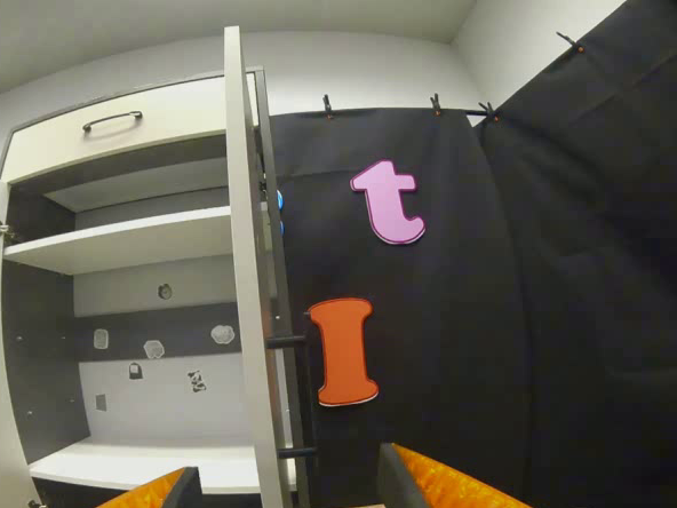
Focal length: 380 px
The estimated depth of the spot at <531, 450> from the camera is 79.2cm.
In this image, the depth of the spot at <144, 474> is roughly 41.7cm.
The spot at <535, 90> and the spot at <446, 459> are 124.6cm apart.
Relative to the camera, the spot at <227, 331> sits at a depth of 70.0cm.
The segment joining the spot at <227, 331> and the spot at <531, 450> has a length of 91.0cm.
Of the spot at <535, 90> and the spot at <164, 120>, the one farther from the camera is the spot at <535, 90>.
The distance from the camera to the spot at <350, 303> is 91.7cm.
